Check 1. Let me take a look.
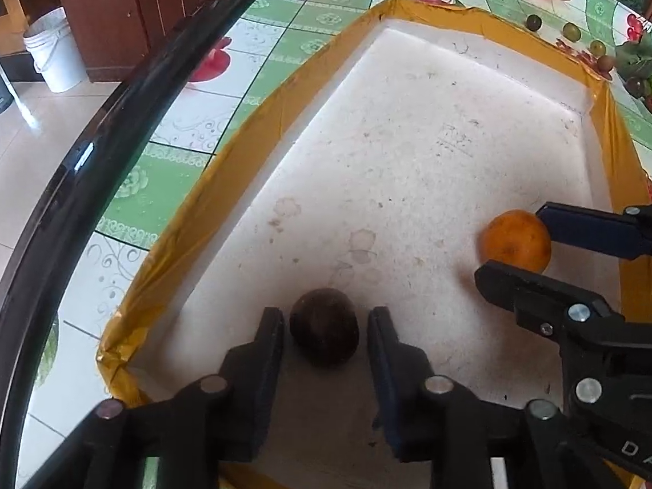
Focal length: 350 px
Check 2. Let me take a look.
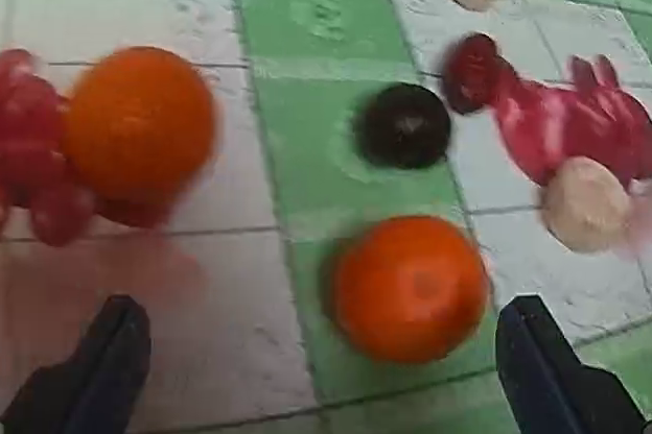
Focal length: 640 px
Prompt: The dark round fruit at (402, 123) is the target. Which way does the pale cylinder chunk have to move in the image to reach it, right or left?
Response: left

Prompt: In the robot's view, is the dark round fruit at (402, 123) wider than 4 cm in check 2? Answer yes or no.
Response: no

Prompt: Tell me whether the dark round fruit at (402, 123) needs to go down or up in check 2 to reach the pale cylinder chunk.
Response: down

